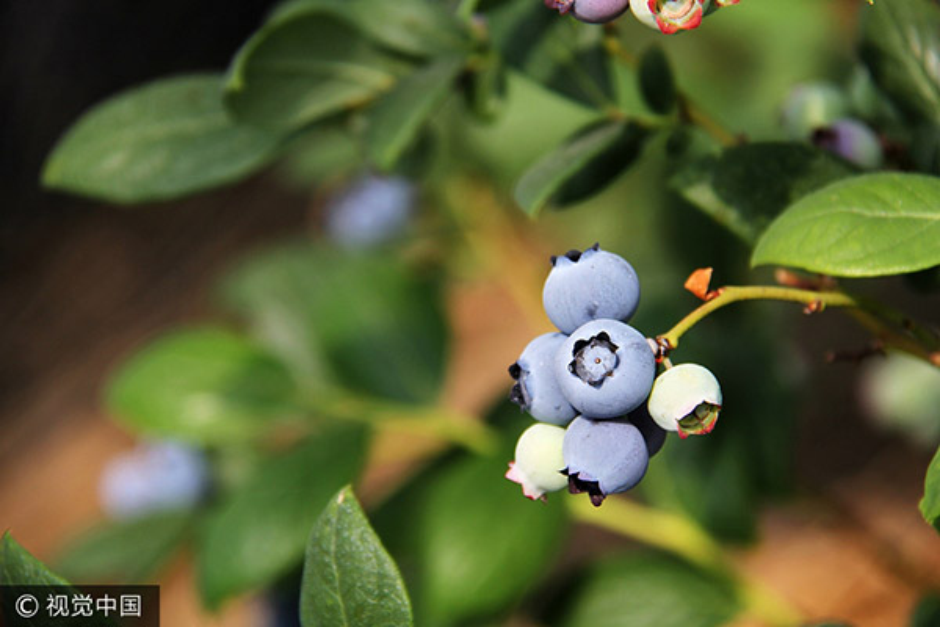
The breadth of the cluster of blueberries at column 600, row 386 is about 3 cm.
The breadth of the green leaf at column 155, row 143 is about 2 cm.
Ranking the cluster of blueberries at column 600, row 386 and the green leaf at column 155, row 143 by depth, the farther comes out as the green leaf.
